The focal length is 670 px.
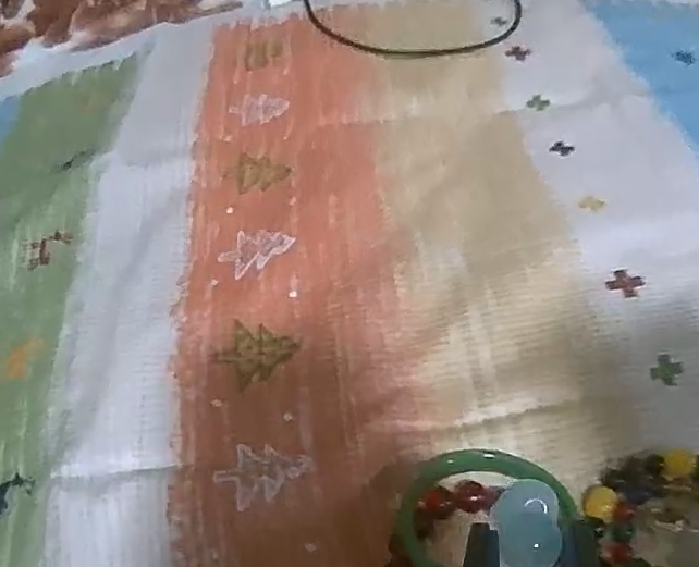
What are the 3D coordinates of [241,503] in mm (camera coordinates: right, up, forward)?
(-48, -89, 268)

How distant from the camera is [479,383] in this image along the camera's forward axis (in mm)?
296

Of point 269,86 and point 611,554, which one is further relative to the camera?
point 269,86

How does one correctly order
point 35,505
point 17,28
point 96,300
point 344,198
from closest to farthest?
point 35,505 < point 96,300 < point 344,198 < point 17,28

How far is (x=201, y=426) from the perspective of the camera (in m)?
0.296

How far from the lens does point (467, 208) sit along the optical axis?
1.215 feet

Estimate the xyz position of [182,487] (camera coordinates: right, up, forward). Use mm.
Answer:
(-76, -84, 276)

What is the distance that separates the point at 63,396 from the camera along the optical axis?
0.319 m

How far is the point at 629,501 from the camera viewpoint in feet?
0.810

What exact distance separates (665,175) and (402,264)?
0.575ft

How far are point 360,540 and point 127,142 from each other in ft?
1.078

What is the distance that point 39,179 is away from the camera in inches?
17.62

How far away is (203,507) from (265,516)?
2.8 cm

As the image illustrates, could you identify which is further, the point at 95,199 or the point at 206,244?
the point at 95,199

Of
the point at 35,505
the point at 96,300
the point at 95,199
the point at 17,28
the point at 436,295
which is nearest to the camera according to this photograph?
the point at 35,505

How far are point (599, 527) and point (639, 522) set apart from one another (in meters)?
0.017

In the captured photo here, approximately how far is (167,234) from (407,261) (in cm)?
14.4

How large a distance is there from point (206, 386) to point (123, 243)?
124 mm

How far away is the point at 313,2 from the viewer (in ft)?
1.835

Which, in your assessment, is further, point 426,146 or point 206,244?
point 426,146

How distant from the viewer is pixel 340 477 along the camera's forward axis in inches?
10.72

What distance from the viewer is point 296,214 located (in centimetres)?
38.2

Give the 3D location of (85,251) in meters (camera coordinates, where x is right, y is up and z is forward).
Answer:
(-0.162, 0.023, 0.386)
